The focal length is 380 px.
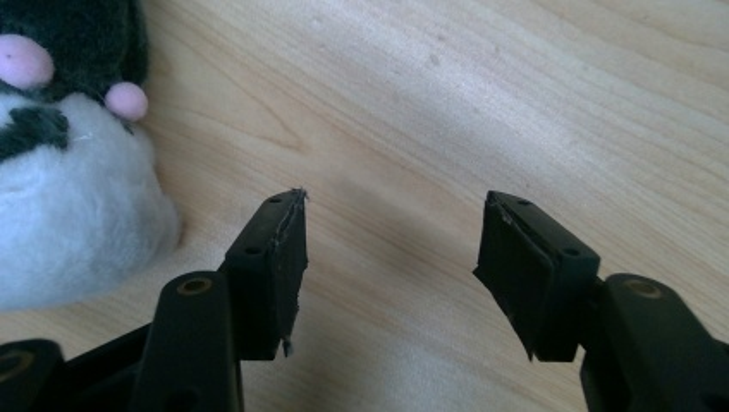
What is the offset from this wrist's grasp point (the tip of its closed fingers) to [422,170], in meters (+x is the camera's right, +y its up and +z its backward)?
(0.011, 0.019, -0.017)

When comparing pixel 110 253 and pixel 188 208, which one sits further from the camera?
pixel 188 208

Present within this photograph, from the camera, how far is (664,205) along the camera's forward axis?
0.137 metres

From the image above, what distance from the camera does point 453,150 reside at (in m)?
0.129

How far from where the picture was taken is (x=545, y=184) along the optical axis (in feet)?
0.436

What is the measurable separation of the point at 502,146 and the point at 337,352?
9.2 cm

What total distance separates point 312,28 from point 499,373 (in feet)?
0.452

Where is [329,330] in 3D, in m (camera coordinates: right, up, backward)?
(-0.012, -0.043, -0.129)

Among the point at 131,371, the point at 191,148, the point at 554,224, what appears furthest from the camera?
the point at 191,148

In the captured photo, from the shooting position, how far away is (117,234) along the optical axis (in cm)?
8.5

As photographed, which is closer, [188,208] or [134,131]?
[134,131]

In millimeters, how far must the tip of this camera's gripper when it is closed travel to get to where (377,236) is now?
18

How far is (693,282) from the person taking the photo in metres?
0.140

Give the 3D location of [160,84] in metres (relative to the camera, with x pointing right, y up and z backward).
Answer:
(-0.066, 0.039, -0.120)

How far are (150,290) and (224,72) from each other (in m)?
0.076

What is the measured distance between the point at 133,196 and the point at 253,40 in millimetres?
65

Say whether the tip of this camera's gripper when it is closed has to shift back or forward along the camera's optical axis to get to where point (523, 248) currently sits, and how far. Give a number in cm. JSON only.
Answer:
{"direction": "back", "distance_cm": 3.2}

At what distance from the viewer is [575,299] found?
7.2cm

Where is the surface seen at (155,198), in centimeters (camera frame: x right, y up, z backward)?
(-5.5, 0.2, -9.8)

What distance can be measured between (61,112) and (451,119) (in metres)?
0.108

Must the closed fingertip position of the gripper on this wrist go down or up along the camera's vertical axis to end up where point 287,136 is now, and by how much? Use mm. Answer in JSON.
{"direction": "up", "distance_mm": 30}

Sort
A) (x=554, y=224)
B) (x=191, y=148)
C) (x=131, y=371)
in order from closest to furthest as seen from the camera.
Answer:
(x=131, y=371) → (x=554, y=224) → (x=191, y=148)

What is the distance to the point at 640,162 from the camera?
13.6cm

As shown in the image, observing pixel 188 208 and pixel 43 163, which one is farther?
pixel 188 208

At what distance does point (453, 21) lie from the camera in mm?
127

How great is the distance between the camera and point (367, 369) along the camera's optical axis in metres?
0.131

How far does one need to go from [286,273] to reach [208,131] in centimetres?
6.7
